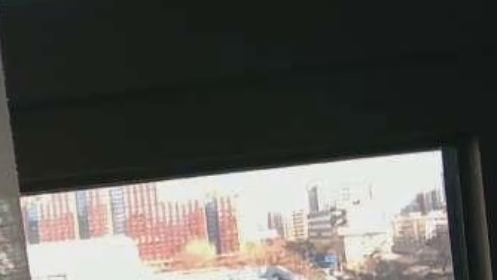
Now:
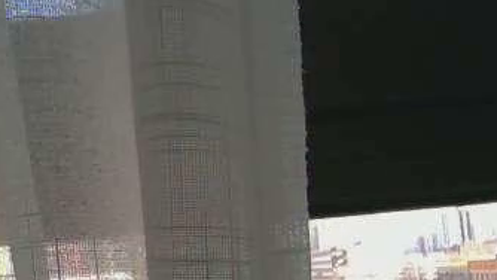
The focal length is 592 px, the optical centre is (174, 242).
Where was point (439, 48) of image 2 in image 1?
[286, 26]
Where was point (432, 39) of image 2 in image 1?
[279, 19]
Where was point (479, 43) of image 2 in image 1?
[321, 21]
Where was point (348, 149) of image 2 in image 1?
[210, 118]
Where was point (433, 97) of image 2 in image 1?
[282, 70]
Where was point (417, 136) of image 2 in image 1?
[269, 105]
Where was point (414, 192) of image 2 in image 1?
[269, 154]
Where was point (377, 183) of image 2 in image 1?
[235, 147]
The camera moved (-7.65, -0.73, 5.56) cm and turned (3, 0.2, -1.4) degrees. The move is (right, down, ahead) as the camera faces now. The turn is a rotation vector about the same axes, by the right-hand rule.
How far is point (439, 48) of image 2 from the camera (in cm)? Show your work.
In image 1: (286, 26)
Lens distortion: small
With the camera's turn undone = (286, 26) rotated by (-3, -0.2, 1.4) degrees = (287, 63)
Parallax in x = 287 − 439 = -152 px
Pixels from centre = 287 − 174 = 113 px
Depth = (focal length × move right − pixels from centre × move ahead) / parallax = (592 × (-7.65) − 113 × 5.56) / (-152) = (-4528.8 − 628.28) / (-152) = -5157.08 / (-152) = 33.9 cm
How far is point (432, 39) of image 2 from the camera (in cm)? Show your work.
In image 1: (279, 19)
Lens distortion: small
With the camera's turn undone = (279, 19) rotated by (-3, -0.2, 1.4) degrees = (280, 56)
Parallax in x = 280 − 432 = -152 px
Pixels from centre = 280 − 174 = 106 px
Depth = (focal length × move right − pixels from centre × move ahead) / parallax = (592 × (-7.65) − 106 × 5.56) / (-152) = (-4528.8 − 589.36) / (-152) = -5118.16 / (-152) = 33.7 cm
